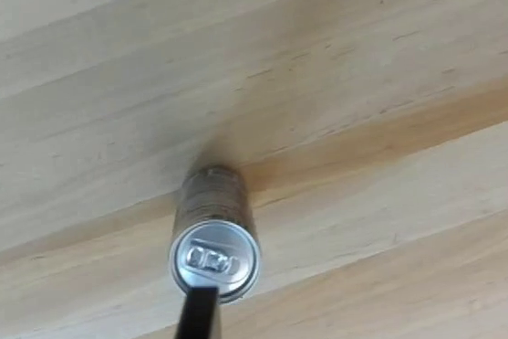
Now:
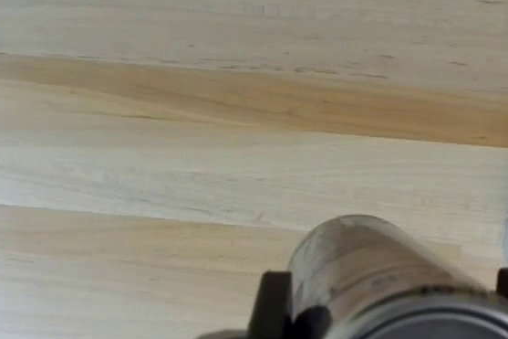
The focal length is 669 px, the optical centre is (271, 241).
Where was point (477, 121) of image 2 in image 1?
out of view
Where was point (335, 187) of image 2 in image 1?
[445, 189]
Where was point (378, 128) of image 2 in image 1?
[462, 128]
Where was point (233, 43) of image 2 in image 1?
[324, 113]
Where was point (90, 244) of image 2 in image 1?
[265, 321]
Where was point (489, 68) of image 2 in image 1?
out of view
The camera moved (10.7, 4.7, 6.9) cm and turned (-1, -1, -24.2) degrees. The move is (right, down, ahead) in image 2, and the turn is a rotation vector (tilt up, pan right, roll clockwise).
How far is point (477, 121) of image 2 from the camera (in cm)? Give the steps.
In image 1: out of view, so can't triangulate
Estimated depth ~ 42.3 cm
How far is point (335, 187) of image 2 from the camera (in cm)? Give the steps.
In image 1: (445, 189)
Lens distortion: small
Without the rotation = (445, 189) rotated by (1, 1, 24.2) degrees = (466, 256)
Disparity in x = 466 - 335 = 131 px
Pixels from centre = 466 - 271 = 195 px
Depth = (focal length * move right - pixels from centre * move ahead) / disparity = (669 * 10.7 - 195 * 6.9) / 131 = (7158.3 - 1345.5) / 131 = 5812.8 / 131 = 44.4 cm
